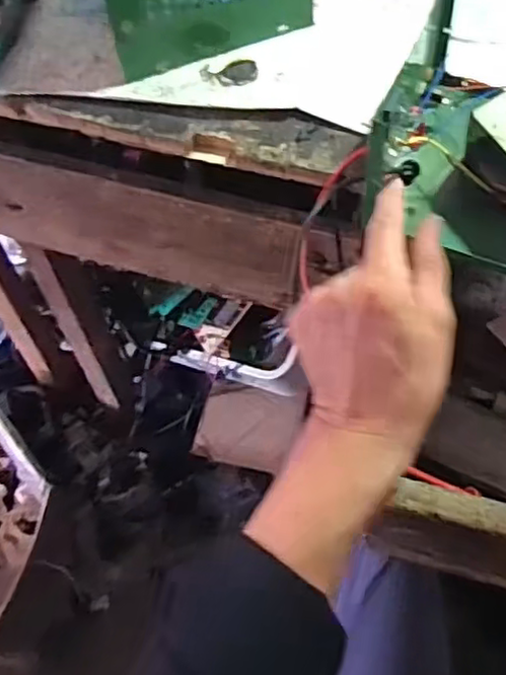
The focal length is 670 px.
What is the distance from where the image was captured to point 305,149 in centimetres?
46.9

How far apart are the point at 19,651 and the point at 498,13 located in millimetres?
1023

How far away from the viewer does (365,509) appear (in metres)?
0.366

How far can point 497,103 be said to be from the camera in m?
0.391

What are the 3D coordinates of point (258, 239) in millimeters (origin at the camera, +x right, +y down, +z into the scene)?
(7, -85, 553)

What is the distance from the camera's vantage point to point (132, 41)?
0.486 m

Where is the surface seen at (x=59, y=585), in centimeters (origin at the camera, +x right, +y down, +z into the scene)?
(-26.1, 32.8, 110.2)

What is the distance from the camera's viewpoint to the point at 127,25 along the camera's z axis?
474 millimetres

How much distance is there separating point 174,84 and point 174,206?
10.0 cm

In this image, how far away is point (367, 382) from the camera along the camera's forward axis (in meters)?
0.364

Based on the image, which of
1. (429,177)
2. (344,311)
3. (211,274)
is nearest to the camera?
(344,311)

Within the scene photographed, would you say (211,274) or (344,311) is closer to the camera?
(344,311)

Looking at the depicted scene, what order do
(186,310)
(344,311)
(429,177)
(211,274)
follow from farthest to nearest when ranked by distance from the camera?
(186,310) > (211,274) > (429,177) > (344,311)

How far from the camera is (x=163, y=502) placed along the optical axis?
1.138 m

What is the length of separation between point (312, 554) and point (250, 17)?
15.65 inches

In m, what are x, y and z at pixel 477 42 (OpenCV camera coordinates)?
(0.194, -0.256, 0.518)

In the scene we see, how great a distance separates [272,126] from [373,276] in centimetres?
18.7

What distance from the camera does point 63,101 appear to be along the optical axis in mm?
511

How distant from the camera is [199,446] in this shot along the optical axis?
3.420 feet

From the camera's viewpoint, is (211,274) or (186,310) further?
(186,310)

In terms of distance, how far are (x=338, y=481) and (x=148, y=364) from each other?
2.226ft

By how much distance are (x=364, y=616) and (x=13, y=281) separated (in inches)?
25.67
